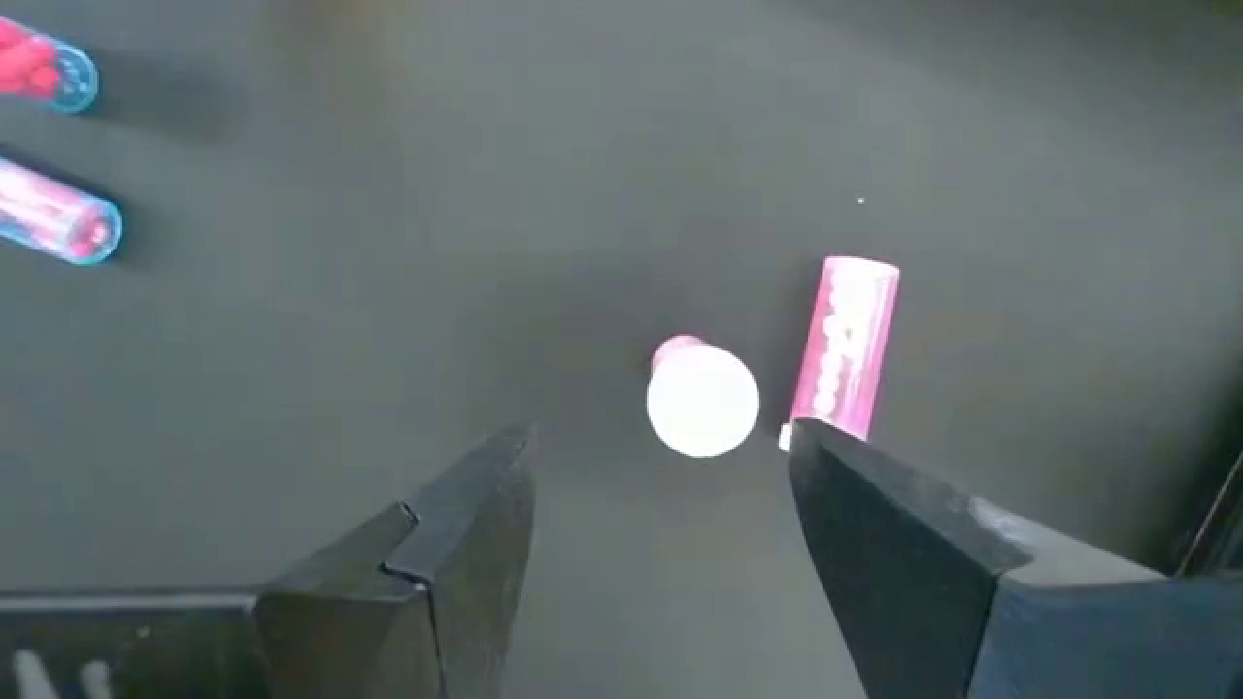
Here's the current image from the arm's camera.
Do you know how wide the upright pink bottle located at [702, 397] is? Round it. ~3 centimetres.
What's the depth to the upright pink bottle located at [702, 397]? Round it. ~15 centimetres.
